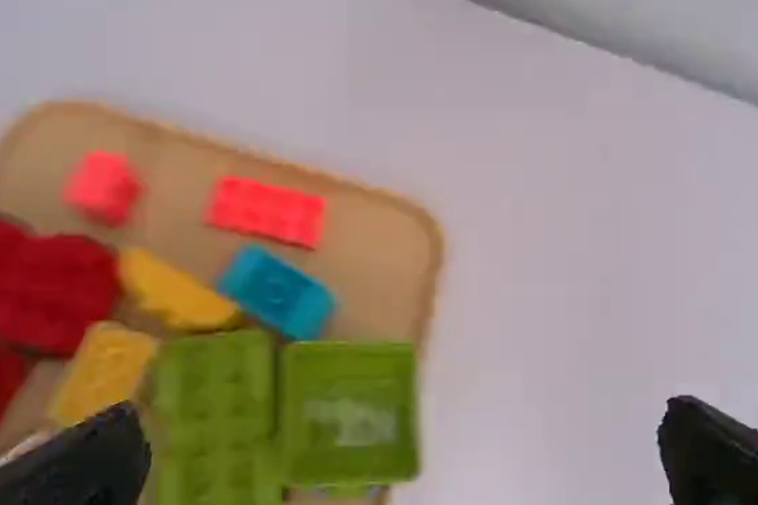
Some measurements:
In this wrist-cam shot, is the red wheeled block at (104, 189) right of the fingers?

No

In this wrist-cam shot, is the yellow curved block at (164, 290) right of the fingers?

No

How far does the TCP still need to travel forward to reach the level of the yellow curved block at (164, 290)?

The forward offset of the yellow curved block at (164, 290) from the gripper's fingertips along the gripper's axis is 6.8 in.

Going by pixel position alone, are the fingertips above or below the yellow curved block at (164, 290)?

The fingertips appear below the yellow curved block at (164, 290) in the photo.

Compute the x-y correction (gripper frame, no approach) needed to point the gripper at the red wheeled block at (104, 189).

The sideways and vertical offset from the gripper's axis to the red wheeled block at (104, 189) is 6.7 in left and 1.5 in down.

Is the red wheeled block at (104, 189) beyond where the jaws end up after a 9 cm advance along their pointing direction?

Yes

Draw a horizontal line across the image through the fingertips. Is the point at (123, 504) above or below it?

In the image, the point at (123, 504) is below the fingertips.

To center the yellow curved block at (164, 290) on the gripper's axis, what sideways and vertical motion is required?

In gripper coordinates, pointing the fingers straight at the yellow curved block at (164, 290) calls for a shift of 5.0 in left and 3.1 in down.

